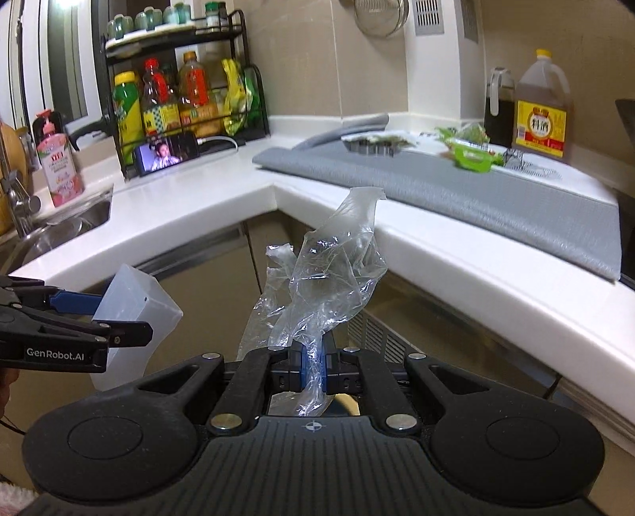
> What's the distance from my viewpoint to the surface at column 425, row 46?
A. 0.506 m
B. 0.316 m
A
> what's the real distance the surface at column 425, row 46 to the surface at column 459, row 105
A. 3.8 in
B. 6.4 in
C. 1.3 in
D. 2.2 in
B
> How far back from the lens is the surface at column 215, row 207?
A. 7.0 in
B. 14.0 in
B
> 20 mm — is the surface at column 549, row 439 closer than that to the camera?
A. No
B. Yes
A
